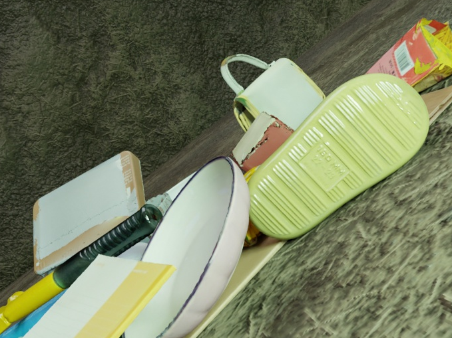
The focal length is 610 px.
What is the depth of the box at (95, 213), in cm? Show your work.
Opposite edges: (33, 243), (141, 172)
Physical span ≈ 18.2 cm
Span in pixels = √((141 − 33)² + (243 − 172)²) = 129 px
Distance from the camera = focal length × physical span ÷ span in pixels = 610 × 18.2 ÷ 129 = 86.1 cm
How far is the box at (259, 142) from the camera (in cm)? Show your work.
Opposite edges: (281, 120), (238, 166)
Physical span ≈ 8.8 cm
Span in pixels = √((281 − 238)² + (166 − 120)²) = 63 px
Distance from the camera = focal length × physical span ÷ span in pixels = 610 × 8.8 ÷ 63 = 85.2 cm
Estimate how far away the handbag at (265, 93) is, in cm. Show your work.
Opposite edges: (233, 91), (322, 92)
Physical span ≈ 15.3 cm
Span in pixels = √((322 − 233)² + (92 − 91)²) = 89 px
Distance from the camera = focal length × physical span ÷ span in pixels = 610 × 15.3 ÷ 89 = 104.9 cm
